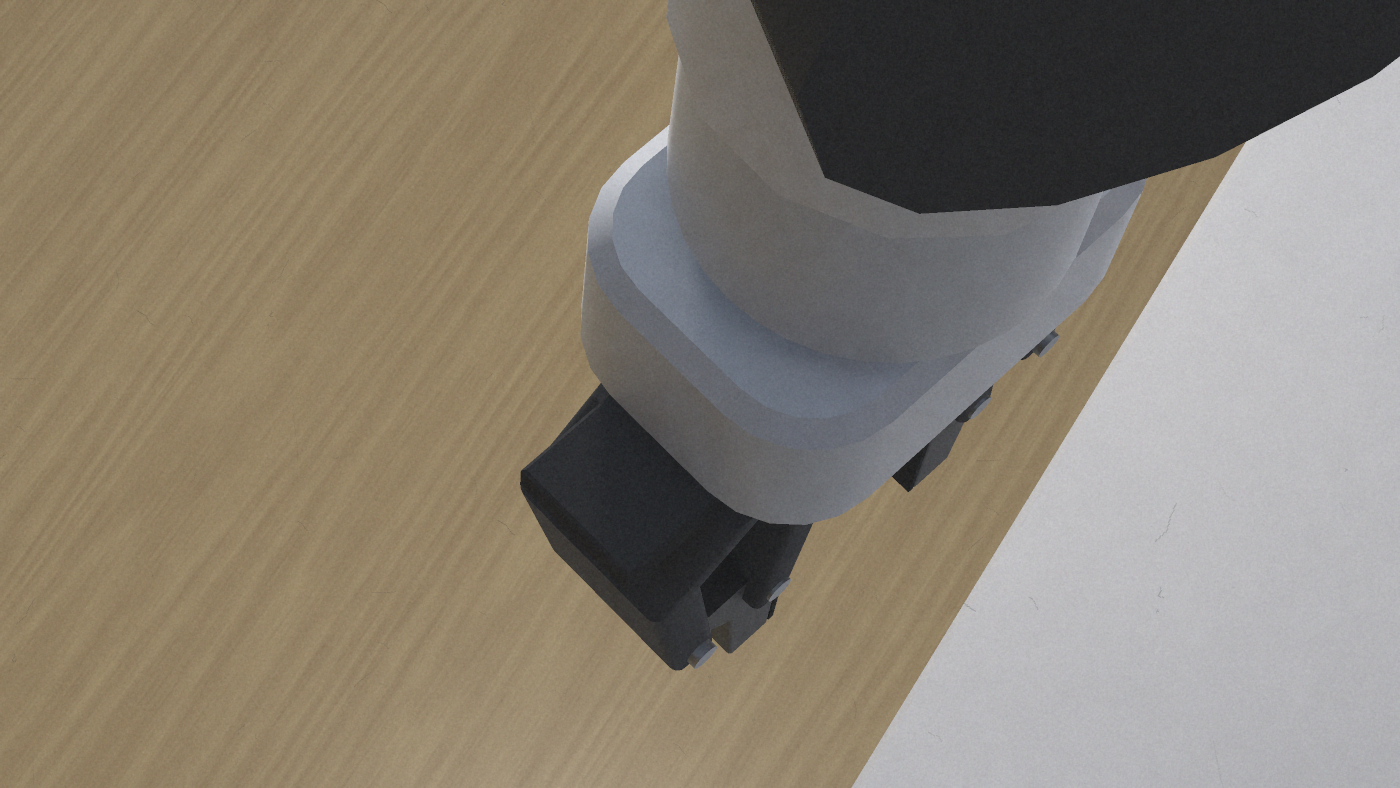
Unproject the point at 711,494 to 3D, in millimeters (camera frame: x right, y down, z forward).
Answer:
(1, 13, 392)

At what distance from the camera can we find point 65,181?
151.4cm

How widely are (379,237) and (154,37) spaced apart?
0.164 metres

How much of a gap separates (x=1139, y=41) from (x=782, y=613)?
1170 millimetres

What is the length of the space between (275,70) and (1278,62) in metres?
1.298

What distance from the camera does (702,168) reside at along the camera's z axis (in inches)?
13.72

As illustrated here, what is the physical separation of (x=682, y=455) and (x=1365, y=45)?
12.9 cm

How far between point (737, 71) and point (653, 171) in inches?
2.33

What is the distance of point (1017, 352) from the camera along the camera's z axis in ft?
1.293

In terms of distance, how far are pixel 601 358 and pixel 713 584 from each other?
0.196 ft

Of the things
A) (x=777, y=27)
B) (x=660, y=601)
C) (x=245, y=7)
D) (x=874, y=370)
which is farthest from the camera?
(x=245, y=7)

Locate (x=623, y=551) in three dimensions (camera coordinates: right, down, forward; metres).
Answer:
(-0.010, 0.020, 0.388)

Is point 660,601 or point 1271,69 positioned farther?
point 660,601

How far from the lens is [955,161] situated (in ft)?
0.903

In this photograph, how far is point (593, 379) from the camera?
147.6 centimetres

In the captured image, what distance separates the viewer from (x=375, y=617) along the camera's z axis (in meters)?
1.423

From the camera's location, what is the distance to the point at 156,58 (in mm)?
1545

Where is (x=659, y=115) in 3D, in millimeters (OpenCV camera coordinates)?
(-20, -141, 1538)

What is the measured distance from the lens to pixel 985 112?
268 mm

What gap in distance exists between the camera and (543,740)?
140.0cm

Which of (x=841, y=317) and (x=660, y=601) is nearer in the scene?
(x=841, y=317)

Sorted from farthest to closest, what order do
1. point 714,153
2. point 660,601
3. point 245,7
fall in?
point 245,7 → point 660,601 → point 714,153
